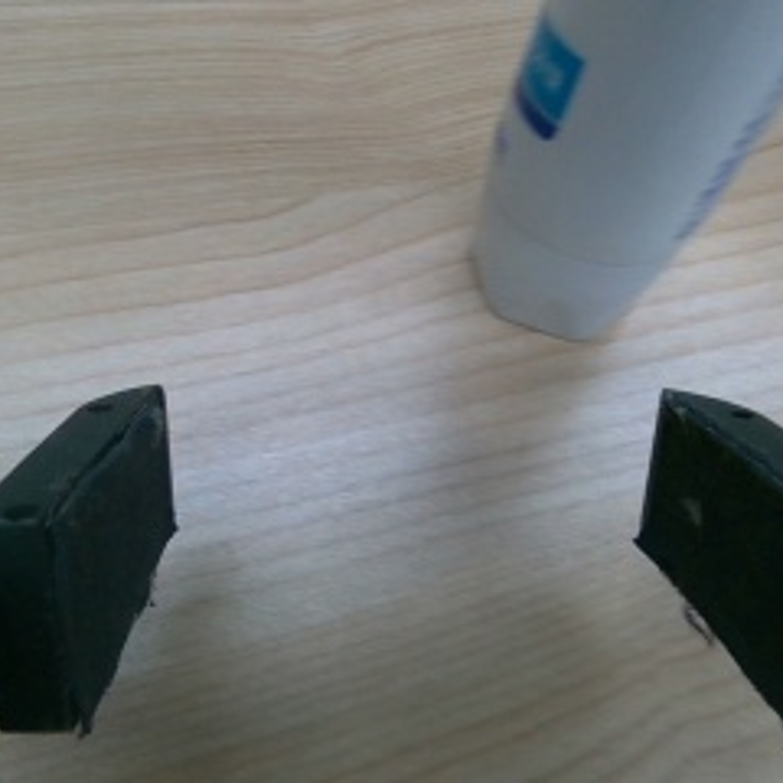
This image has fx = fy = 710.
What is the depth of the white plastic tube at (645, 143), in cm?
10.6
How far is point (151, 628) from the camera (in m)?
0.110
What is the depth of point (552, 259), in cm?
12.1
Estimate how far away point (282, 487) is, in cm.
12.3
